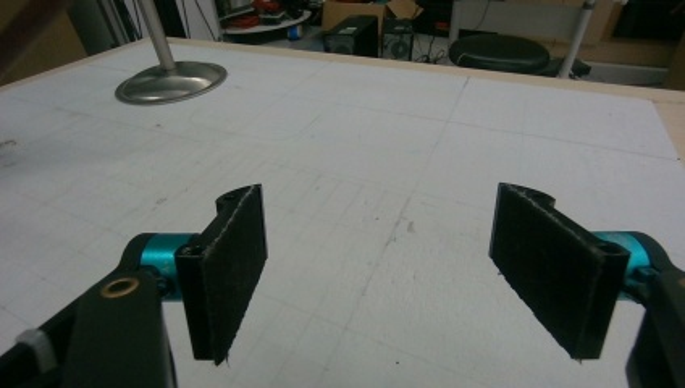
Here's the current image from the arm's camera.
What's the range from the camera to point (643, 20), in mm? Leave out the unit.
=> 1892
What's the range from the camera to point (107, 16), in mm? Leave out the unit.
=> 1923
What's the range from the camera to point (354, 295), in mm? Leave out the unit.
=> 205
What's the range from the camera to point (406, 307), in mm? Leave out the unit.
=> 197
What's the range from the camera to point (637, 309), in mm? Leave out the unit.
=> 189
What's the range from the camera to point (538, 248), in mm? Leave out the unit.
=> 83
